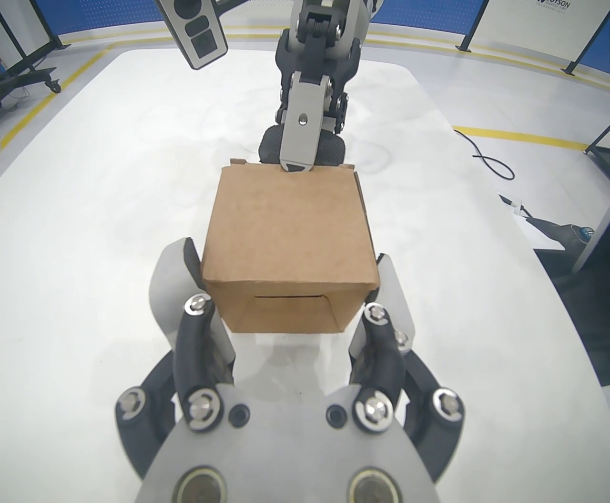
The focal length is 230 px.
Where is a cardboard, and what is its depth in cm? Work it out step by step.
Pixel: (289, 261)
Edges: (205, 245), (373, 247)
Span in pixels = √((373 - 205)² + (247 - 245)²) = 168 px
Real span ≈ 7.7 cm
Distance from the camera = focal length · real span / span in pixels = 230 · 7.7 / 168 = 10.5 cm
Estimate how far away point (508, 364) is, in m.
0.160
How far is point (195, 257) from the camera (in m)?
0.103
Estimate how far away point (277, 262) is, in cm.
10.0
